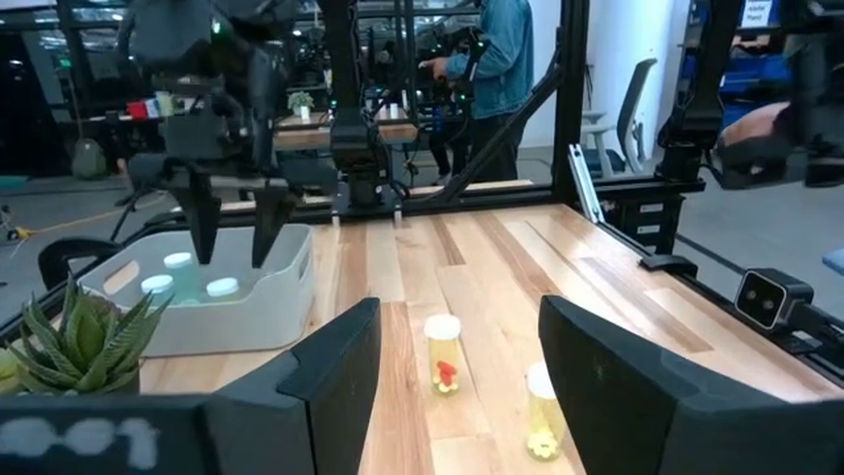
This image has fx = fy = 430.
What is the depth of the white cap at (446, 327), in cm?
33.2
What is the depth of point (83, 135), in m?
3.891
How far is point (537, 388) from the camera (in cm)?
27.4
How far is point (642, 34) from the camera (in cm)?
303.3
